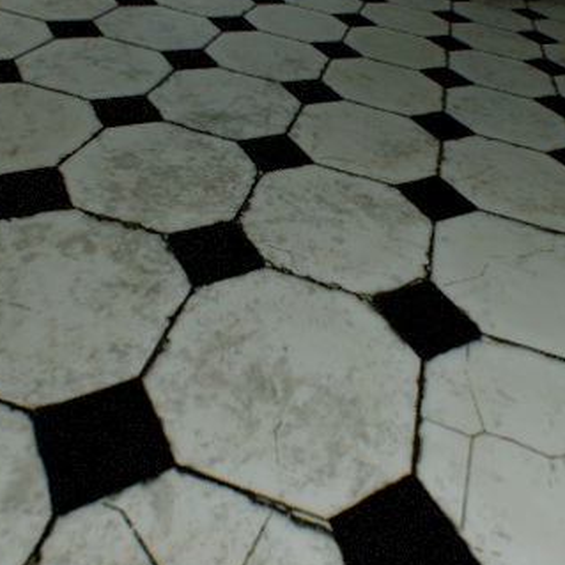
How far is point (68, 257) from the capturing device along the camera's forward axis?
1.03 m

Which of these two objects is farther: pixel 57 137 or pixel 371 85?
pixel 371 85

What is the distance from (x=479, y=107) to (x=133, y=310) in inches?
54.0

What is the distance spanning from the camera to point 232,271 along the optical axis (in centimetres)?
107

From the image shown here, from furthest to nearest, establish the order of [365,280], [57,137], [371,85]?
[371,85] > [57,137] > [365,280]

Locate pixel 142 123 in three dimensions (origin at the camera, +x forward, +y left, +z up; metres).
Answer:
(1.40, 0.36, 0.41)

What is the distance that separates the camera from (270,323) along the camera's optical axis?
99 centimetres

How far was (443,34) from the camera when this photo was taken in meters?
2.32

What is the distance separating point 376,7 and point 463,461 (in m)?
2.21

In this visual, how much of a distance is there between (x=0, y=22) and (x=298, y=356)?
5.05 ft

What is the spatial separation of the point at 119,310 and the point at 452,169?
95 cm

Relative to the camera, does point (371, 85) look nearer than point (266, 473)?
No

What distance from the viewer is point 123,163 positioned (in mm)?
1259

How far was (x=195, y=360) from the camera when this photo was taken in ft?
3.01

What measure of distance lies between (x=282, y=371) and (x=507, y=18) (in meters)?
2.54

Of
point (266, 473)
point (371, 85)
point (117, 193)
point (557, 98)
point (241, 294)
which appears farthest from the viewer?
point (557, 98)

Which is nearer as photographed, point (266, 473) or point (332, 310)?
point (266, 473)

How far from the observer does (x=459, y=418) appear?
0.92 m

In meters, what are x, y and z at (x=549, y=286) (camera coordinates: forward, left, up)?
(1.18, -0.55, 0.00)

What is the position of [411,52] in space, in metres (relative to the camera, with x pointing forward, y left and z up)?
(2.09, -0.51, 0.90)

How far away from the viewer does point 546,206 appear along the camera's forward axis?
4.62ft

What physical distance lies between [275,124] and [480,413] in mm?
907

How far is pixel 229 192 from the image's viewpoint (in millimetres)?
1244
